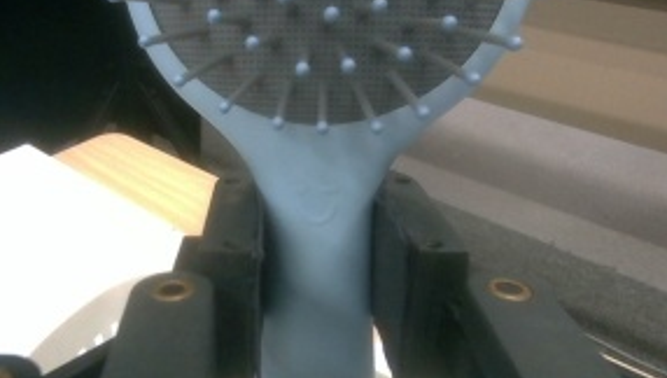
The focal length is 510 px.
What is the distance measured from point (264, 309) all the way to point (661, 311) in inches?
64.03

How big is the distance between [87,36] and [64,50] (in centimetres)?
8.0

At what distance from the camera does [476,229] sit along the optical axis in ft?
5.454

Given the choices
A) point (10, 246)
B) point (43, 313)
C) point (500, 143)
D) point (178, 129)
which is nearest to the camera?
point (43, 313)

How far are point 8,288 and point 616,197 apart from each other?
2005mm

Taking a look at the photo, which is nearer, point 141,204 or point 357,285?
point 357,285

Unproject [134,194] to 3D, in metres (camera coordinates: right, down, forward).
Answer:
(-0.176, 0.005, 0.429)

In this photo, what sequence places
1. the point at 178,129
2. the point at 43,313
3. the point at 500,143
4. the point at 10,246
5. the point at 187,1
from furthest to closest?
the point at 500,143, the point at 178,129, the point at 10,246, the point at 43,313, the point at 187,1

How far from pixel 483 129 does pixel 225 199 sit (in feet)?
7.519

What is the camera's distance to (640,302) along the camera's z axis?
1463 mm

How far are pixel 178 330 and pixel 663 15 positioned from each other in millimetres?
1550

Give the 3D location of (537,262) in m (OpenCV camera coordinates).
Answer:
(0.580, 0.211, 1.554)

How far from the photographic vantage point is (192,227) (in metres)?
0.397

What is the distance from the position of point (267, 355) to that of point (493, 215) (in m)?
1.715

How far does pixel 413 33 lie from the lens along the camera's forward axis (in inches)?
3.24

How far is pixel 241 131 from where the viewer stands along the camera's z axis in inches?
3.38

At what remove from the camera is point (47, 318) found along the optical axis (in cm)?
29.2

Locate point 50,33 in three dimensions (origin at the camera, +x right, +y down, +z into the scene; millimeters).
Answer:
(-685, -376, 1138)

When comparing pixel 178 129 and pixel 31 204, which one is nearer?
pixel 31 204

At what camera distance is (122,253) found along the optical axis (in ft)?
1.139

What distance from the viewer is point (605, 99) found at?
1466 millimetres

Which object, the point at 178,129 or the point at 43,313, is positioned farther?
the point at 178,129

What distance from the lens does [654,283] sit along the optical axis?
60.46 inches
